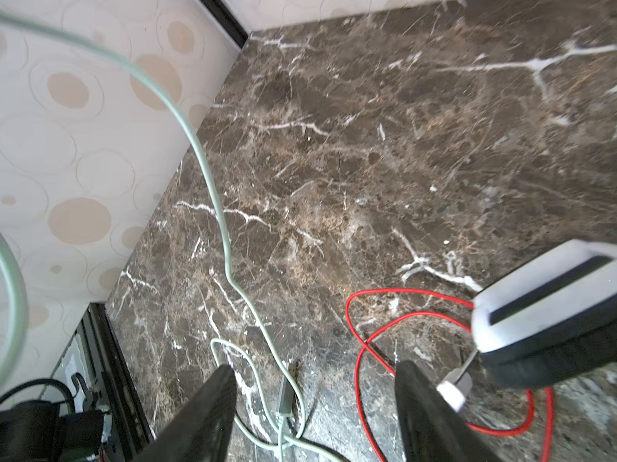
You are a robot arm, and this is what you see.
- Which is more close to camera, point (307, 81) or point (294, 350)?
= point (294, 350)
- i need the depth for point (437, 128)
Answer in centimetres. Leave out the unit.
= 29
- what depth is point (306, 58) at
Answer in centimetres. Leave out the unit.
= 47
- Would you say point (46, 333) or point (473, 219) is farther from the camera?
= point (46, 333)
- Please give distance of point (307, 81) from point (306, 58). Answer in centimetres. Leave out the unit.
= 6
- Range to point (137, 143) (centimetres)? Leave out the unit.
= 61
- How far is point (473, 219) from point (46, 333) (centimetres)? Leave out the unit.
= 88
